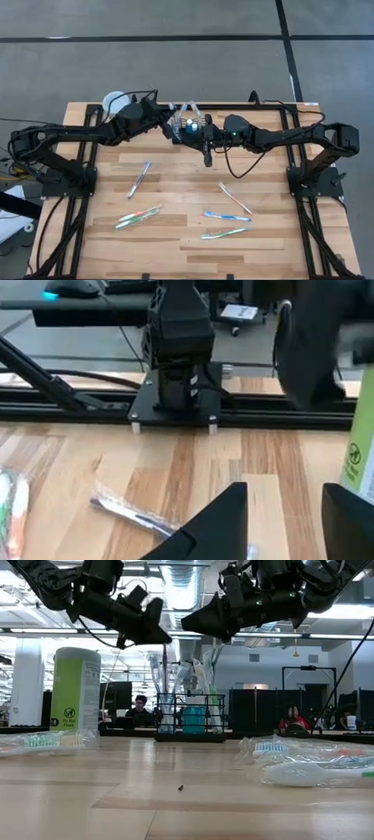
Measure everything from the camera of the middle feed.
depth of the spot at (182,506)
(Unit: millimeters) Approx. 416mm
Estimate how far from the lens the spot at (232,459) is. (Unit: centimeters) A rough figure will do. Approx. 48cm
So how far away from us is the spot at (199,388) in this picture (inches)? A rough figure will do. Approx. 22in
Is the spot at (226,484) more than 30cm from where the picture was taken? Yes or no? Yes
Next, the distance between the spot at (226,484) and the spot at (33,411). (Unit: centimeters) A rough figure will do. Approx. 30cm
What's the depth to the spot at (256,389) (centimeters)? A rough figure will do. Approx. 63cm
